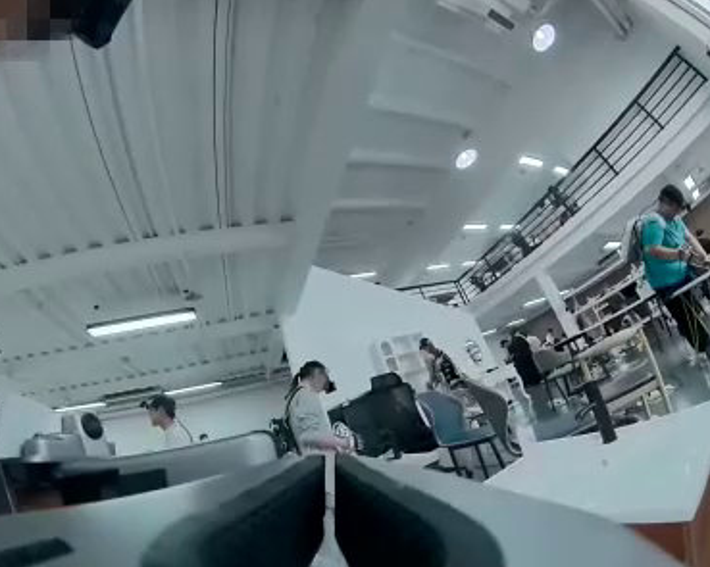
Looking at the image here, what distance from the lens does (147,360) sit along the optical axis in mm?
3713

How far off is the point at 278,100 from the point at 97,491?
1953 millimetres

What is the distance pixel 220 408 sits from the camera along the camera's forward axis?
4.511 metres

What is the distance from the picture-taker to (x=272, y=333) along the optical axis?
4460mm

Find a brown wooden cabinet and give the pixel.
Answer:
(705,531)

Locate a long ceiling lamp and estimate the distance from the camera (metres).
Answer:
(143, 323), 2.436 metres

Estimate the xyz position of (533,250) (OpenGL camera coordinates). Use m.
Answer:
(3.784, 0.744, -5.757)

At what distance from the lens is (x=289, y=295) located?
3.279m

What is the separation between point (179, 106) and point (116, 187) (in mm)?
713

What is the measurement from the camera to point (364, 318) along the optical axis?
14.962ft

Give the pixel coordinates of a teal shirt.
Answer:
(651, 268)

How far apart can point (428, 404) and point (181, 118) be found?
7.843 feet

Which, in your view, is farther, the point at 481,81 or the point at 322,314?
the point at 481,81

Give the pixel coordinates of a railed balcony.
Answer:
(616, 137)

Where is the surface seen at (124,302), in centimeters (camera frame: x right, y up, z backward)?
(-242.7, -15.5, -252.3)

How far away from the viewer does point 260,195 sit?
7.135ft

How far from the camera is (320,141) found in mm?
1818

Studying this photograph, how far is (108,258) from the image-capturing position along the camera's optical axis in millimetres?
1812

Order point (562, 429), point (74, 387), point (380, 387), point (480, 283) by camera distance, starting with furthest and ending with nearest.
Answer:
1. point (480, 283)
2. point (74, 387)
3. point (380, 387)
4. point (562, 429)

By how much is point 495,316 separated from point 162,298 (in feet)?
22.388

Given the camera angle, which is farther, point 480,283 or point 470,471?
point 480,283
